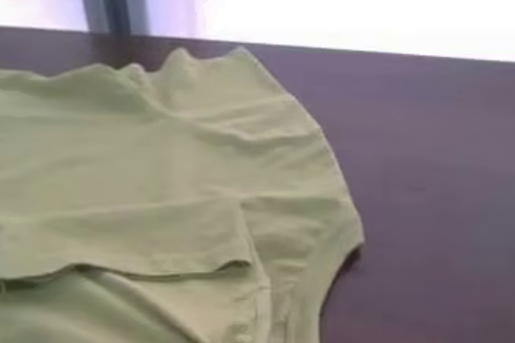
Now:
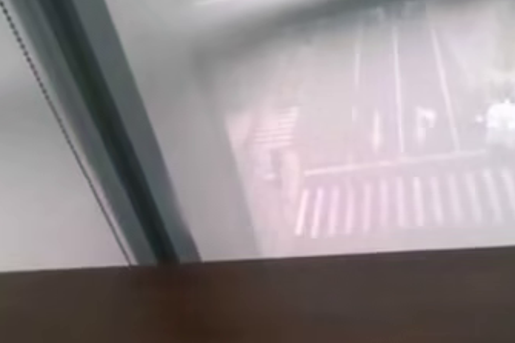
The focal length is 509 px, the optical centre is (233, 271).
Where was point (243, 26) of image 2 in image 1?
out of view
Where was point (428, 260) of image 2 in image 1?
[338, 54]
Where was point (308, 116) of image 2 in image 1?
out of view
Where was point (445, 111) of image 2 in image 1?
out of view
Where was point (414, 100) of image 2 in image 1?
out of view
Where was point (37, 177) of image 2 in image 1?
out of view
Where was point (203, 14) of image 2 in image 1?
out of view
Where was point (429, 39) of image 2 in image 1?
out of view
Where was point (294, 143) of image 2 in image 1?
out of view
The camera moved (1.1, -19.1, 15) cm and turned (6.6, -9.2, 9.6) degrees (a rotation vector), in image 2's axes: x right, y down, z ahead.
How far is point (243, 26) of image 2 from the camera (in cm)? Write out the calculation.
Same point in image 1: out of view, so can't triangulate
Estimated depth: about 50.7 cm
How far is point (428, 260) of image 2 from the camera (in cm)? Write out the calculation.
Same point in image 1: (338, 54)
Lens distortion: small
Without the rotation = (338, 54) rotated by (-6.6, 9.2, -9.6) degrees = (386, 92)
Disparity in y = 92 - 260 = -168 px
Pixels from centre = 92 - 271 = -179 px
Depth = (focal length * move down - pixels from centre * move ahead) / disparity = (509 * (-19.1) - (-179) * 15) / (-168) = (-9721.9 - (-2685)) / (-168) = -7036.9 / (-168) = 41.9 cm
